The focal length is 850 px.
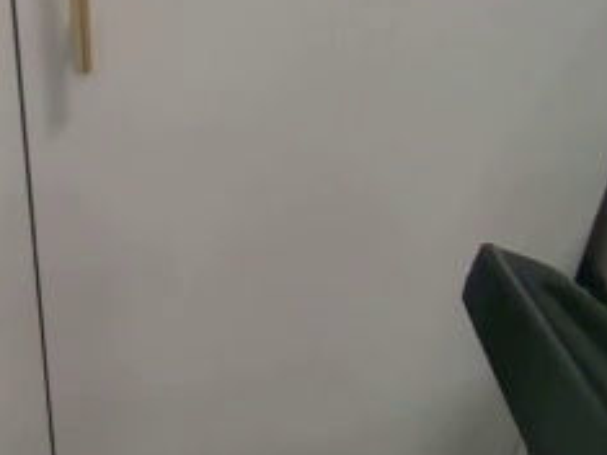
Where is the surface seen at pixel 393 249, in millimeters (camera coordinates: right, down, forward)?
(60, 17, 647)

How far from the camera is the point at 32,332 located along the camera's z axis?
2.013 ft

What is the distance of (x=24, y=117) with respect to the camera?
52.9 cm

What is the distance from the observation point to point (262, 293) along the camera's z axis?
642mm

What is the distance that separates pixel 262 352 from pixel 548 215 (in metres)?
0.227

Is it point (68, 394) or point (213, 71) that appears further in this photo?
point (68, 394)

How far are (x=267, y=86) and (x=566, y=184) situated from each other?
230mm

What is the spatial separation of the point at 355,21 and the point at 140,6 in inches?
5.19

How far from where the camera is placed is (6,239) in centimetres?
56.9

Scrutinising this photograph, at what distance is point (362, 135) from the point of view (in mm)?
594

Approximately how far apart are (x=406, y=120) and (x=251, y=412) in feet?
0.878

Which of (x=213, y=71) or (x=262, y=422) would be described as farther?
(x=262, y=422)

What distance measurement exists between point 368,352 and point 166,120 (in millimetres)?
259

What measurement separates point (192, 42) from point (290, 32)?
60mm

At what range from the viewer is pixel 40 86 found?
1.713 ft

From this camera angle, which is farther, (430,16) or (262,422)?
(262,422)

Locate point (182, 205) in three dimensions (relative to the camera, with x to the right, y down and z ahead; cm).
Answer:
(-8.6, -1.6, 58.8)

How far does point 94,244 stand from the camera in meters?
0.587

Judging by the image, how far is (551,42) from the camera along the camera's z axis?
23.33 inches

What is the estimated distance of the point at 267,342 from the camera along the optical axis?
66.6cm

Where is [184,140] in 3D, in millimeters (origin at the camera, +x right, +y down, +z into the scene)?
(-80, -58, 565)
